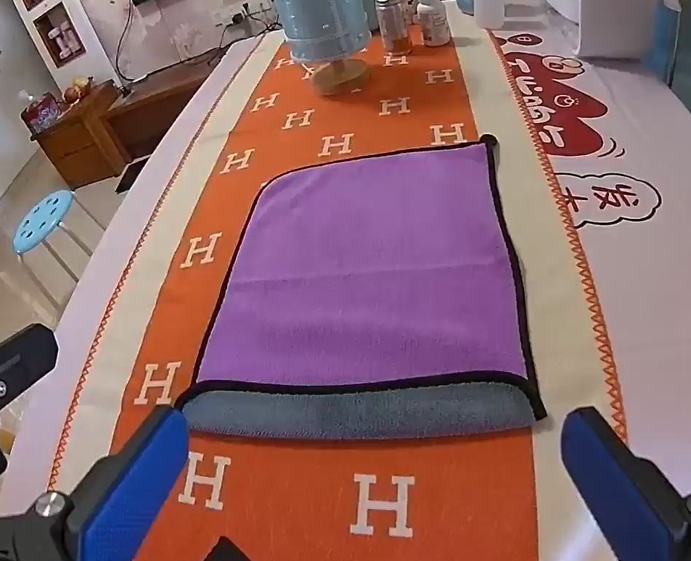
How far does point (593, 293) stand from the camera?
34.4 cm

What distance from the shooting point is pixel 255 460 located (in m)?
0.330

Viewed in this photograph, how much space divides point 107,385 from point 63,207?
4.116ft

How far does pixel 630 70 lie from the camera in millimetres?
560

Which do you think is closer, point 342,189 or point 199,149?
point 342,189

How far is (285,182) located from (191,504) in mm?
382

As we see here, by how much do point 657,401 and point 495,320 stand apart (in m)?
0.152

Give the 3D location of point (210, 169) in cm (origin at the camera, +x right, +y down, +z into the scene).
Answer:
(-20.3, -16.5, 62.7)

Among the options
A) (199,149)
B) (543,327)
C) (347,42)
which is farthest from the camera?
(199,149)

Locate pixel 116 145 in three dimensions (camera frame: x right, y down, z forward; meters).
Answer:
(-1.385, -0.804, 2.328)

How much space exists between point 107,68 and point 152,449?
2.922m

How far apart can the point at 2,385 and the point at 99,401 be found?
1.128 ft

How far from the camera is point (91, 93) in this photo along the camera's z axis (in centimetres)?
218.5

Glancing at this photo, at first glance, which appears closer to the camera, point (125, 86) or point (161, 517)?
point (161, 517)

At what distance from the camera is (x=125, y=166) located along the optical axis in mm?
2412

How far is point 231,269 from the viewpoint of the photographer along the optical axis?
47.1 centimetres

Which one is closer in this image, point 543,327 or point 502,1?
point 543,327

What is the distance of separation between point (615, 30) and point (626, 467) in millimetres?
734

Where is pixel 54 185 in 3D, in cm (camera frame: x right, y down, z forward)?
(-209.8, -66.9, 263.4)

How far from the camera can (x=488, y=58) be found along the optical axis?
0.655 meters

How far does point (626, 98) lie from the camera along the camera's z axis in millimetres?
511

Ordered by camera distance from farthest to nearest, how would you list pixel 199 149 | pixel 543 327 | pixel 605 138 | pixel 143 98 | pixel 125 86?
pixel 125 86
pixel 143 98
pixel 199 149
pixel 605 138
pixel 543 327

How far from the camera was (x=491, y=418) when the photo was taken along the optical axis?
292 mm
